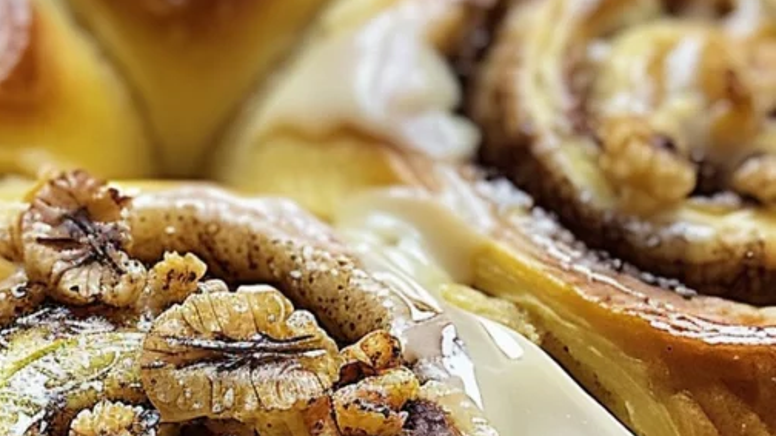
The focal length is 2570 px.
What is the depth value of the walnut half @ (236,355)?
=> The estimated depth of the walnut half @ (236,355) from the camera is 25.7 cm.
